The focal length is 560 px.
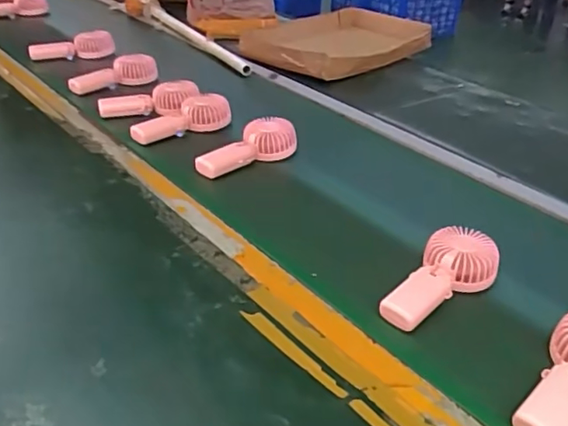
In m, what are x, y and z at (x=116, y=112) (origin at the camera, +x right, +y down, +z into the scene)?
(-0.303, -0.182, 1.033)

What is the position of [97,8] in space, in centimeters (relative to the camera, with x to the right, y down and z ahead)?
(-56.1, -61.8, 172.9)

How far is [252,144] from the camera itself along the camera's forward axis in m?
0.908

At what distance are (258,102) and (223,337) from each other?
0.758 m

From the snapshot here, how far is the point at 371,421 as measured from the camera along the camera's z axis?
19.31 inches

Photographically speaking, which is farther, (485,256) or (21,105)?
(21,105)

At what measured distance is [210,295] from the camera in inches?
24.69

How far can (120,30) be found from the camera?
1626mm

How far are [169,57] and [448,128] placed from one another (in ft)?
2.538

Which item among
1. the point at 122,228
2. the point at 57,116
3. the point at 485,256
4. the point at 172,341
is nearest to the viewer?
the point at 172,341

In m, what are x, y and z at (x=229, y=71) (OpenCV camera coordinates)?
(-0.127, -0.331, 1.325)

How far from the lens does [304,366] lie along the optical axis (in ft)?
1.790

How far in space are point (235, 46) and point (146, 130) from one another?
54.4 cm

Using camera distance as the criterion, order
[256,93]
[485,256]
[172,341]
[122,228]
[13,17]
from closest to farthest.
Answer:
[172,341] < [485,256] < [122,228] < [256,93] < [13,17]

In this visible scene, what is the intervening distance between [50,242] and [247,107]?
641mm

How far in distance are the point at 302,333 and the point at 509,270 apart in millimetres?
298

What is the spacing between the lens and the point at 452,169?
3.035 ft

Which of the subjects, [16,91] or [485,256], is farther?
[16,91]

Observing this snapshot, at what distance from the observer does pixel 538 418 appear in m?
0.484

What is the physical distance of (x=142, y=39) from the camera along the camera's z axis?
156.2 centimetres

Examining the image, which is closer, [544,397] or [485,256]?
[544,397]

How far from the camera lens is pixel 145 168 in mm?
865

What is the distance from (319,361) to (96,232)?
346 mm
